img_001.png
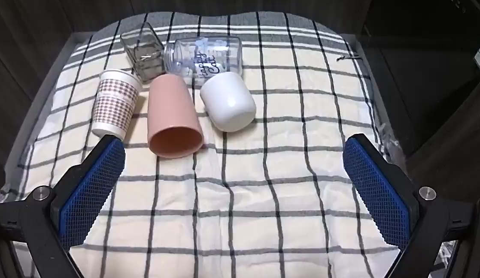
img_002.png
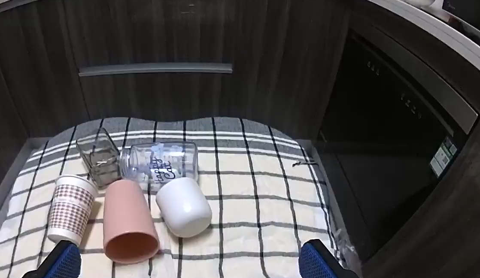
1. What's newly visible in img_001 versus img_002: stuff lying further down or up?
down
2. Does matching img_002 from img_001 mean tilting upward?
yes
